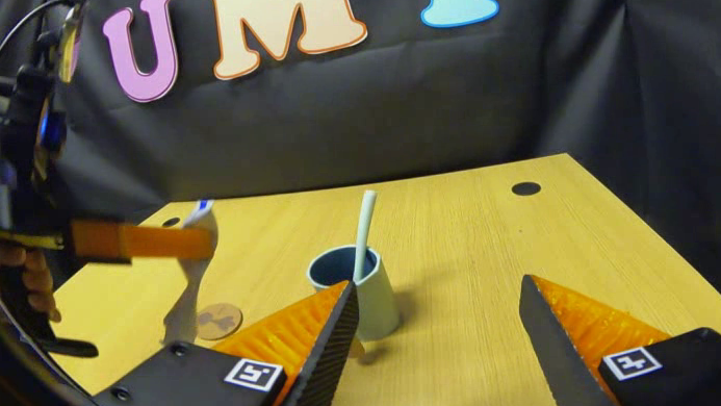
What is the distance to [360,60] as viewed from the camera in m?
0.659

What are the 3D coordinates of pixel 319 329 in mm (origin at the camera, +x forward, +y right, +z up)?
(120, -18, -55)

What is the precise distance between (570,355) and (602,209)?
0.471 m

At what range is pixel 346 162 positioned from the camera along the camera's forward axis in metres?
0.782

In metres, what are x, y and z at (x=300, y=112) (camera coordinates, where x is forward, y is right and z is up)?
(0.734, -0.144, 0.225)

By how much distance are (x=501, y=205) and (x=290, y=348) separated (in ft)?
1.678

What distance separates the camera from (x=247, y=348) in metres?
0.105

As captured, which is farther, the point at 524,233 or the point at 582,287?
the point at 524,233

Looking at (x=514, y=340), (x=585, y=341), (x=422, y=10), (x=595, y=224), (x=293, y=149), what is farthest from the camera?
(x=293, y=149)

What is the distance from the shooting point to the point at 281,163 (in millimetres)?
807

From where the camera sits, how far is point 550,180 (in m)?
0.566

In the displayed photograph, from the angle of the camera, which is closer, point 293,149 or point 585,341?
point 585,341

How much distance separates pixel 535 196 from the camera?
1.748ft

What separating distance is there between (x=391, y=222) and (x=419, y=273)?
0.166 metres

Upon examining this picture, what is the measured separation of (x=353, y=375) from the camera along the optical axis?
0.305 m

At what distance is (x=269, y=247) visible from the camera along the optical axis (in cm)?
60.0

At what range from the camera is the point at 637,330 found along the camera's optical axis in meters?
0.079

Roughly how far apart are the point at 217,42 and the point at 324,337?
2.570ft

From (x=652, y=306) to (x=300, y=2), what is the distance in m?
0.858

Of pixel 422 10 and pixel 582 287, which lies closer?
pixel 582 287

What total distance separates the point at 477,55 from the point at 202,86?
0.653 m

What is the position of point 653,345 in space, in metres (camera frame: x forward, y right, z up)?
(0.062, 0.081, -0.056)

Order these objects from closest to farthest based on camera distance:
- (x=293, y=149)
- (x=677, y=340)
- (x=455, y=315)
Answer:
1. (x=677, y=340)
2. (x=455, y=315)
3. (x=293, y=149)
